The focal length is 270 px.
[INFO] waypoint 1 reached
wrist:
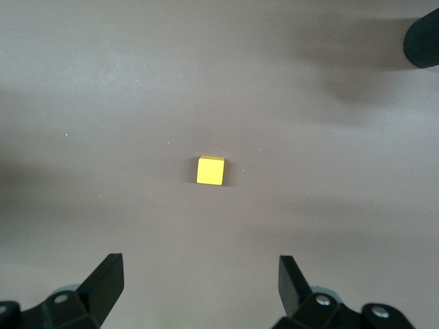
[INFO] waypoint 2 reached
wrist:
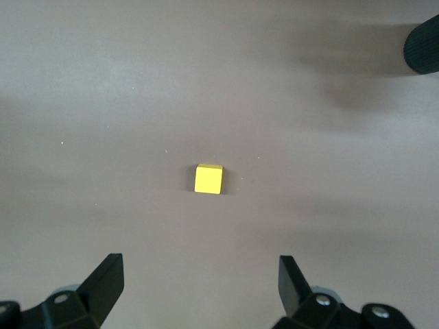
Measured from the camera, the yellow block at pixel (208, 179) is 0.507 m away.
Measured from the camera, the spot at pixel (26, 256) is 0.597 m away.
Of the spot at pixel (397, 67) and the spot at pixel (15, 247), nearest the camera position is the spot at pixel (397, 67).
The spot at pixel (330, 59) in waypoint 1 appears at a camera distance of 0.527 m.
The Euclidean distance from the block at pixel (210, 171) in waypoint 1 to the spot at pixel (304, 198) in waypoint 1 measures 0.216 m.
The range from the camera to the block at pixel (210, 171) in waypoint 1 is 0.516 m.
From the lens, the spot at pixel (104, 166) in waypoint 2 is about 0.562 m away.
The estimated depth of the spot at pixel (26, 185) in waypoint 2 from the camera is 0.574 m.
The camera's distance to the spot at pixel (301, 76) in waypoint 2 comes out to 0.524 m.
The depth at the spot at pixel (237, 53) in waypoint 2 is 0.521 m.
